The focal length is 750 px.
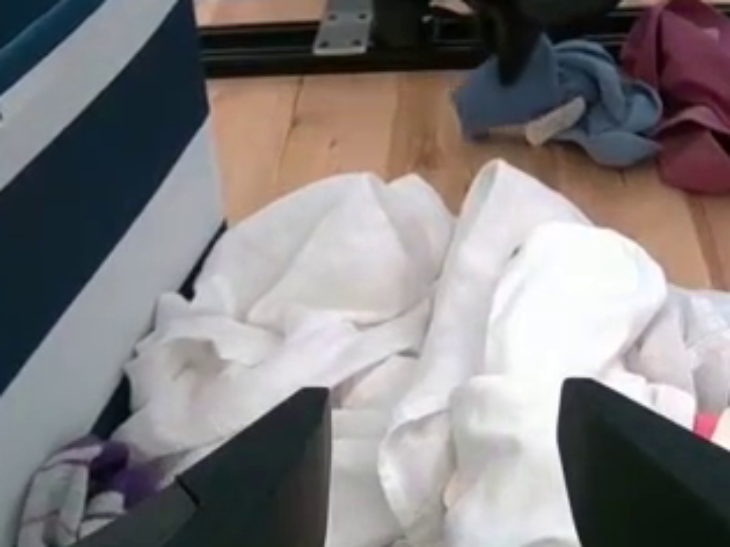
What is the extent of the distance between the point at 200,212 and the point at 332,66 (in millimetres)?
370

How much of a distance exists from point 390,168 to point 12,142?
0.40 meters

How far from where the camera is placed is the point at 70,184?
279 millimetres

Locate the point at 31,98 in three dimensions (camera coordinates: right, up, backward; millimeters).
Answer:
(-107, 56, -245)

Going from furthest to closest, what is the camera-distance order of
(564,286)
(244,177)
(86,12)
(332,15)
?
(332,15)
(244,177)
(564,286)
(86,12)

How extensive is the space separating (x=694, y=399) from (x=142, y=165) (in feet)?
0.85

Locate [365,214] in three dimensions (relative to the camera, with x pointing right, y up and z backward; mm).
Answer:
(0, 33, -418)

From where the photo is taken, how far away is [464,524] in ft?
0.86

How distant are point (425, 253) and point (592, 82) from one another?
0.736ft

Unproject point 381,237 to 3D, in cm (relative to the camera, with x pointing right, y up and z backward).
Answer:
(0.9, 2.0, -41.8)

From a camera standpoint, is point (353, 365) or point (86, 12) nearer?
point (86, 12)

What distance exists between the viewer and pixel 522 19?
50.4cm

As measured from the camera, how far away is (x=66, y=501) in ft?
0.95

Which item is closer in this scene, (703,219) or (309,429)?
(309,429)

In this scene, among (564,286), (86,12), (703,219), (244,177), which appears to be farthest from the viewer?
(244,177)

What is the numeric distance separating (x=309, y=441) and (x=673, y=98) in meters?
0.58

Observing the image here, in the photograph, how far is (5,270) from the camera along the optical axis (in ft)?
0.83

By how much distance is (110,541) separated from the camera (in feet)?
0.21

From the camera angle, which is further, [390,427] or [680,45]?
[680,45]

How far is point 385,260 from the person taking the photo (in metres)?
0.41

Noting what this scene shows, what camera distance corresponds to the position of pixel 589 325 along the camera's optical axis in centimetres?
33.1

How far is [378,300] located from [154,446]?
0.455 feet

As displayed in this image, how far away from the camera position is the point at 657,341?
341mm
